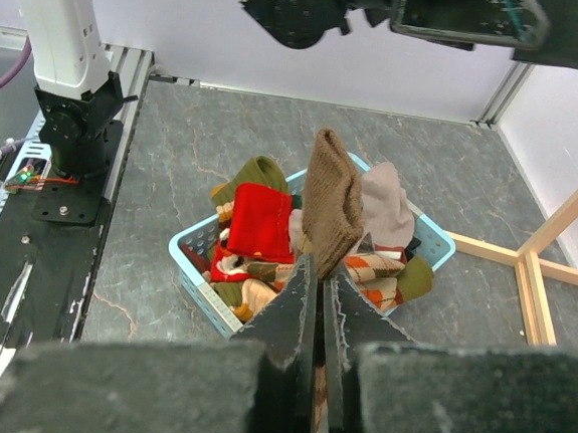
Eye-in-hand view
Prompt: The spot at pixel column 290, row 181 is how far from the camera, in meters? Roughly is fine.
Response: approximately 0.56 m

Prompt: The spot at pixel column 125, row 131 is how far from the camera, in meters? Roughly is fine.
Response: approximately 0.68 m

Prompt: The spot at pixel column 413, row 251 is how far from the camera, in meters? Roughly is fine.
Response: approximately 0.58 m

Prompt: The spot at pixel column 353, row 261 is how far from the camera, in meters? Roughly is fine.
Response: approximately 0.44 m

